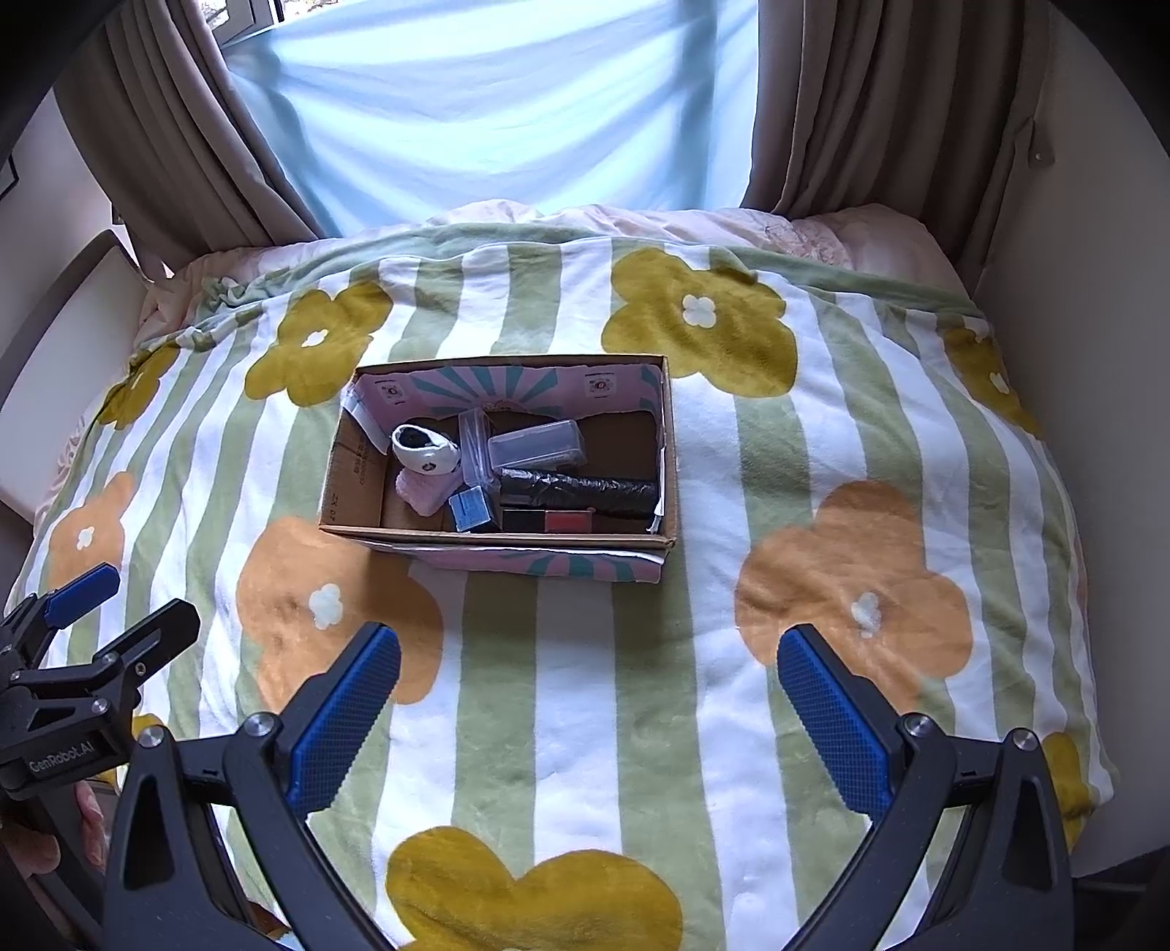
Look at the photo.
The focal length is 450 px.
how wide the cardboard box is?
=> Approx. 20.1 cm
Depth-wise, the black plastic bag roll or the striped blanket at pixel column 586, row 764: which comes first?
=> The striped blanket
In this picture, how far from the camera is the cardboard box?
=> Approx. 43.3 cm
